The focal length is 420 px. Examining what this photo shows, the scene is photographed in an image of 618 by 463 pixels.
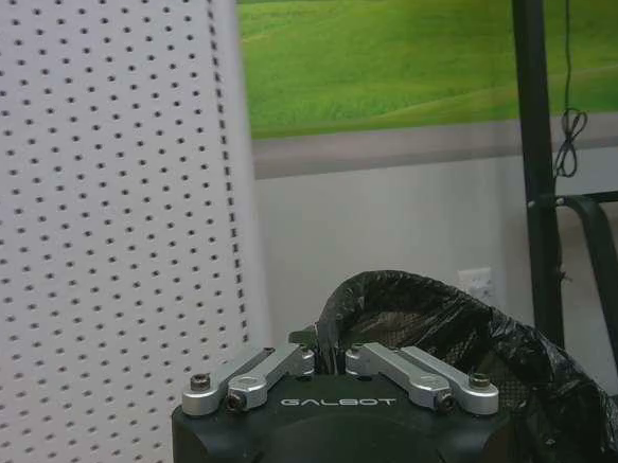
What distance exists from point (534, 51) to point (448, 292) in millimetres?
760

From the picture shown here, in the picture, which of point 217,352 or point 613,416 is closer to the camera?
point 613,416

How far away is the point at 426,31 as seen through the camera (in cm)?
95.4

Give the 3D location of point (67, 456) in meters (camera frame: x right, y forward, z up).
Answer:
(-0.209, 0.350, -0.194)

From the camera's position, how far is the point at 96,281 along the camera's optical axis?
354 mm

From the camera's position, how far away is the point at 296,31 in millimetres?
904

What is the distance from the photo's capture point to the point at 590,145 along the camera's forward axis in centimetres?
103.3

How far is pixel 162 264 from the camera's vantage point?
0.363m

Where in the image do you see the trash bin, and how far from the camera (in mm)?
(460,342), 309 mm

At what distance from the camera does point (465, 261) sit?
0.980 m

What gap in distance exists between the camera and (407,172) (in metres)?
0.952

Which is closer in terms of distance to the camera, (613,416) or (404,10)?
(613,416)

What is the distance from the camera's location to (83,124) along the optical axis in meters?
0.351

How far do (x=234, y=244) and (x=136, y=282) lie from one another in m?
0.091

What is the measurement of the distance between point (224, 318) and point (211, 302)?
0.018 m

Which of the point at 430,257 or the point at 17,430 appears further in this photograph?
the point at 430,257

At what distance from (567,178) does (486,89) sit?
300 mm

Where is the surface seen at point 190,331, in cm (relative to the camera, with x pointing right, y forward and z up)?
(-10.6, 36.7, -8.9)
